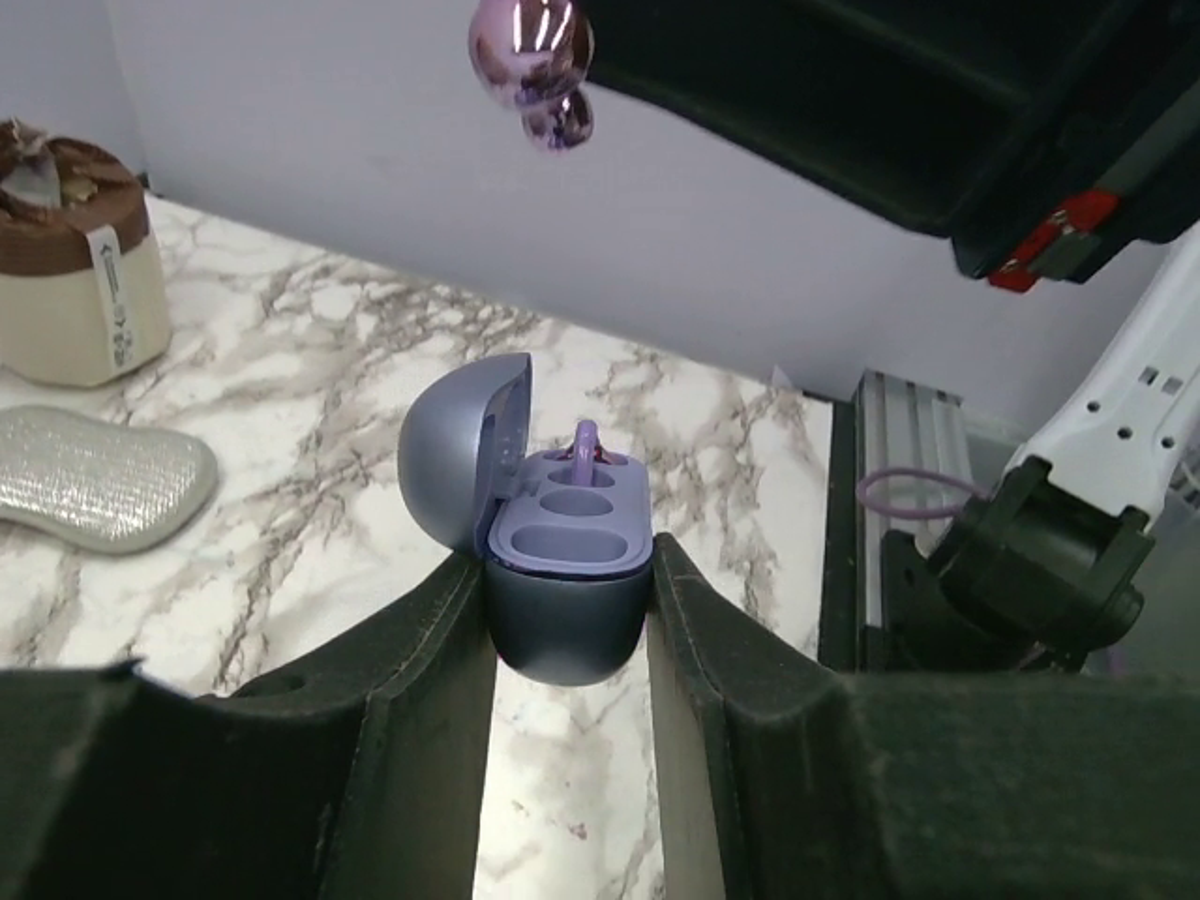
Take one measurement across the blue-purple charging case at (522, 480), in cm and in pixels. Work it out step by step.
Actual span ≈ 5.4 cm
Endpoints: (454, 372), (631, 655)
Span in the image = √((631 - 454)² + (655 - 372)²) = 334 px
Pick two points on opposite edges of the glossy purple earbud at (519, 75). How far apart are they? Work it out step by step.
Actual span ≈ 1.6 cm
Endpoints: (477, 75), (585, 75)
Span in the image = 585 - 477 = 108 px
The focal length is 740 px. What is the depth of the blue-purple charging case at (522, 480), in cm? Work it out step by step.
Depth = focal length · actual span / span in the image = 740 · 5.4 / 334 = 12.0 cm
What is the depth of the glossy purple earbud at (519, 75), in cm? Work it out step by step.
Depth = focal length · actual span / span in the image = 740 · 1.6 / 108 = 11.0 cm
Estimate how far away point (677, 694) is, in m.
0.09
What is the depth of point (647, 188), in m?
0.62
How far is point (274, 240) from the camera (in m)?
0.68
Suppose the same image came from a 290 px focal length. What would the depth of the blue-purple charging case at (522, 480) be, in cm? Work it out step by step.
Depth = focal length · actual span / span in the image = 290 · 5.4 / 334 = 4.7 cm
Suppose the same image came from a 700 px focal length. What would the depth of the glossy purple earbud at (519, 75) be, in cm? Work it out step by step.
Depth = focal length · actual span / span in the image = 700 · 1.6 / 108 = 10.4 cm
